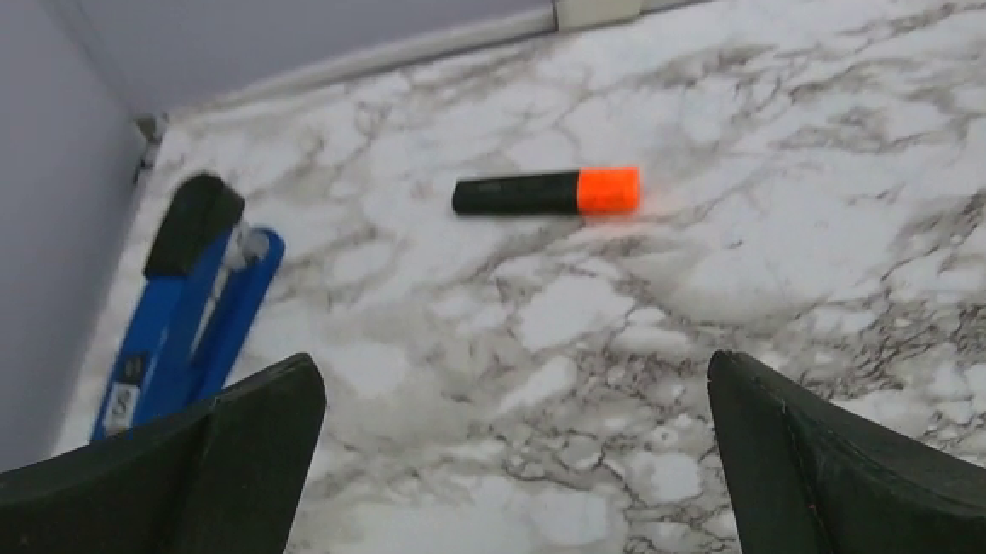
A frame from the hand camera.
Q1. Which way should a virtual pan shift the view, left or right, so that the blue stapler drifts toward the centre?
A1. left

Q2. From the camera's view, which way would the blue stapler have to be slid to move it away from the gripper, right or left?
A2. left

